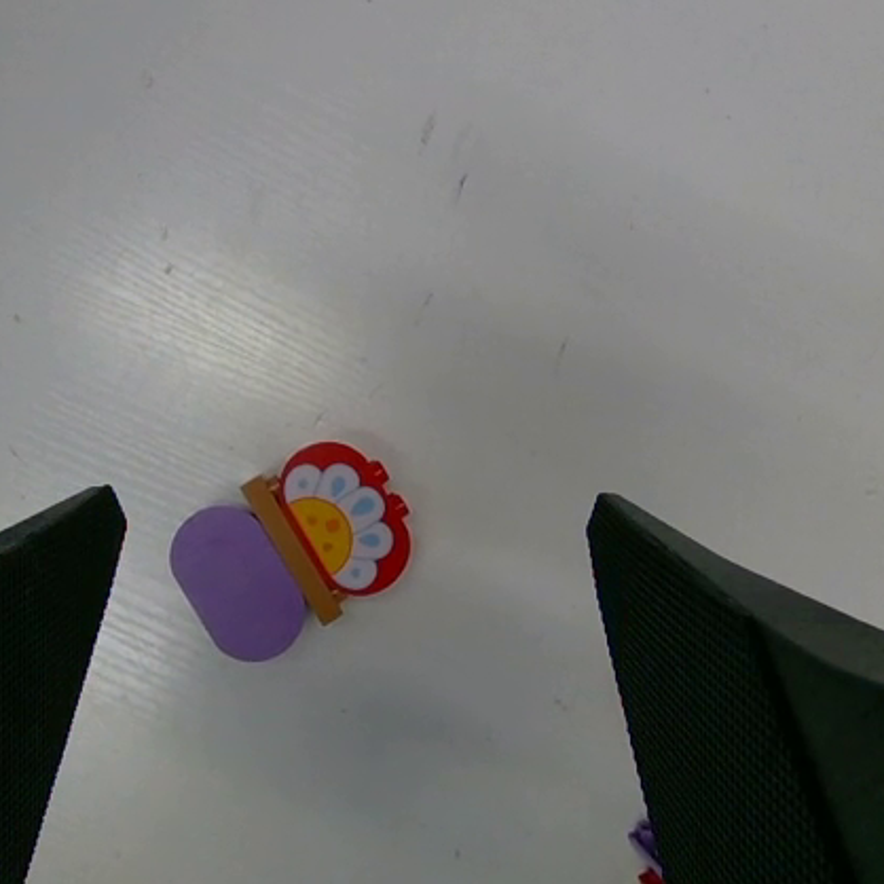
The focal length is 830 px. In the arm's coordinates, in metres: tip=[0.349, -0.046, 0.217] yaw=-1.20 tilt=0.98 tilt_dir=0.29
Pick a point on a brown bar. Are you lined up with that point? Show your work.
Brown bar: at (292, 550)
Where the gripper would land if lowered straight down: (314, 495)
Gap right in the image ≈ -0.007 m
Gap up in the image ≈ -0.022 m
Image right, in the arm's axes = (cos(yaw), sin(yaw)) = (cos(-1.20), sin(-1.20)) = (0.362, -0.932)
Image up, in the arm's axes = (-sin(yaw), cos(yaw)) = (0.932, 0.362)
Move = gap right * image right + gap up * image up = -0.007 * (0.362, -0.932) + (-0.022) * (0.932, 0.362) = (-0.023, -0.001) m
New position = tip + move = (0.349, -0.046) + (-0.023, -0.001) = (0.326, -0.047) m
Length of the move = sqrt((-0.023)^2 + (-0.001)^2) = 0.023 m
Lined up (within 0.02 m)? 0.023 >= 0.02, so no
